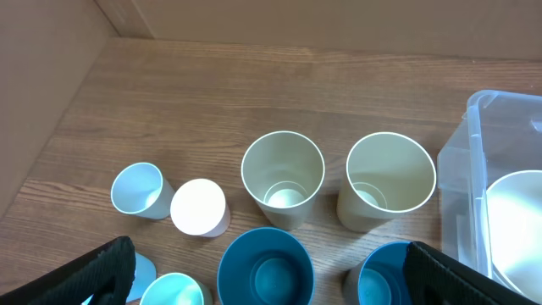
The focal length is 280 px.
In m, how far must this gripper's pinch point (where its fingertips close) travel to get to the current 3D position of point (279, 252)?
0.280

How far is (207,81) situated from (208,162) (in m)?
0.189

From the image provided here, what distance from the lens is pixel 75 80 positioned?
1.958 feet

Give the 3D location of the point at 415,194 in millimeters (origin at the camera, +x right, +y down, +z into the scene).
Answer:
(159, 45, 304)

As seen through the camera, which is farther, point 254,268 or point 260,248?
point 254,268

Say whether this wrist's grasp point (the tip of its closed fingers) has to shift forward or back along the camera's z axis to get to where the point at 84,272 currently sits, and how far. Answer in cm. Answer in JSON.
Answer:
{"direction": "back", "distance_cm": 2.5}

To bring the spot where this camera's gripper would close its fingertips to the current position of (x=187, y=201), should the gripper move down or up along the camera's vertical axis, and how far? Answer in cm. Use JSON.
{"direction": "down", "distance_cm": 3.1}

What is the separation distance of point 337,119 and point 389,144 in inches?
8.25

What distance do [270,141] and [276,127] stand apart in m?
0.196

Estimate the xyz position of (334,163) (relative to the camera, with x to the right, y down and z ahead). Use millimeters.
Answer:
(107, 16, 474)

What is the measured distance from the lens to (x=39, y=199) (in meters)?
0.492

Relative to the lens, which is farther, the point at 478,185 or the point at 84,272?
the point at 478,185

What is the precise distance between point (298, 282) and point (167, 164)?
30.2 centimetres

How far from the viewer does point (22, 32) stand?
0.477 meters

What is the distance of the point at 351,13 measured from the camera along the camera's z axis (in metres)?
0.510

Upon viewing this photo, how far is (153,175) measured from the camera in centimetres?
42.8

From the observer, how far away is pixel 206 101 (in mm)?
558

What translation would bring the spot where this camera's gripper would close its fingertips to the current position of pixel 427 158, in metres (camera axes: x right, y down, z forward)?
(0.163, -0.029, 0.190)

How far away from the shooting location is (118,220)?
0.461 metres

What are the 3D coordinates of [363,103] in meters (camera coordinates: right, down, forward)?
(0.174, -0.094, 0.522)

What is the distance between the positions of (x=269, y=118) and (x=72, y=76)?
0.440 metres

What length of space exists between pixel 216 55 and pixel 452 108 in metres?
0.489

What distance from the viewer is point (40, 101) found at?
525 millimetres

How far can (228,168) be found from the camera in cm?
48.7

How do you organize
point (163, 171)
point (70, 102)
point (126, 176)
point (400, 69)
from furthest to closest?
point (70, 102) → point (400, 69) → point (163, 171) → point (126, 176)

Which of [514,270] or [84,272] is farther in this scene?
[514,270]

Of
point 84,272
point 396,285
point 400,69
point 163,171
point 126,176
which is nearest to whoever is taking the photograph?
point 84,272
